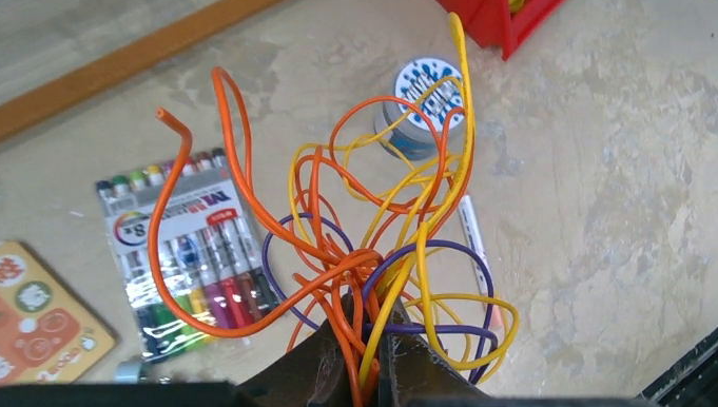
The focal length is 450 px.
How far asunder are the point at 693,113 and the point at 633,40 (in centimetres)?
10.2

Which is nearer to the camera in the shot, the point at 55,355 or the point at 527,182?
the point at 55,355

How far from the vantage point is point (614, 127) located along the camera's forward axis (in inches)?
17.30

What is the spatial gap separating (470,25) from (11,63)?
1.213ft

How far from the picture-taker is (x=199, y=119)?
38.1 cm

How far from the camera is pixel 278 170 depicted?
38.2cm

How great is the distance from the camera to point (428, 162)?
389mm

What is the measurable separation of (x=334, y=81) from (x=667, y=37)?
370 millimetres

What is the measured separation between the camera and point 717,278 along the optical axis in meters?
0.425

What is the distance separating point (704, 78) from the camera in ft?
1.537

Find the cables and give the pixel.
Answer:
(355, 259)

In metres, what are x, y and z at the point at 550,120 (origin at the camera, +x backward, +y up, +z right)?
(-0.430, 0.081, 0.187)

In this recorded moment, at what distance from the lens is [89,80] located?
1.149 feet

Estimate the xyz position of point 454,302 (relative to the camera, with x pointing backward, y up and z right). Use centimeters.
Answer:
(-37.9, -8.4, 8.2)

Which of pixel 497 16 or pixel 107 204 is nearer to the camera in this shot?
pixel 107 204

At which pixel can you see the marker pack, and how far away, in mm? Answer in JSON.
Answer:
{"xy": [180, 253], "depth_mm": 345}

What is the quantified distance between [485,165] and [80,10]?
356 mm

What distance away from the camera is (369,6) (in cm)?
42.3

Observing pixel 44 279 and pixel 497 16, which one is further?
pixel 497 16
